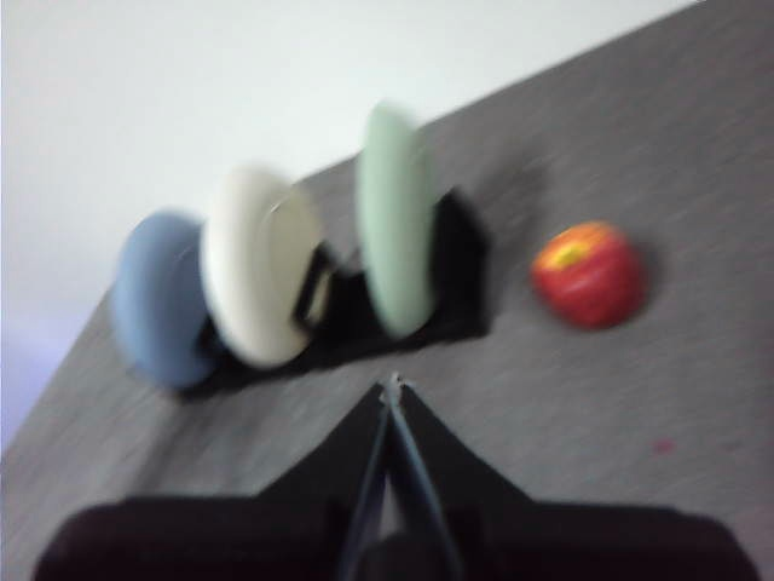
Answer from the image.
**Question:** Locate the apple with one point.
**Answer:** <589, 275>

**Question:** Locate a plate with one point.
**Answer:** <256, 280>

